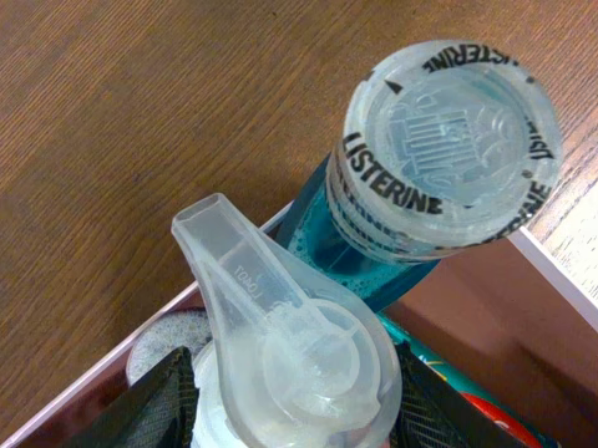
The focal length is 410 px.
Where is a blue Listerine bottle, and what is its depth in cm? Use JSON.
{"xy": [447, 140], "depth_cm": 5.6}
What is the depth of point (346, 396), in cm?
7.6
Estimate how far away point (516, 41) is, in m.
0.243
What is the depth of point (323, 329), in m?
0.080
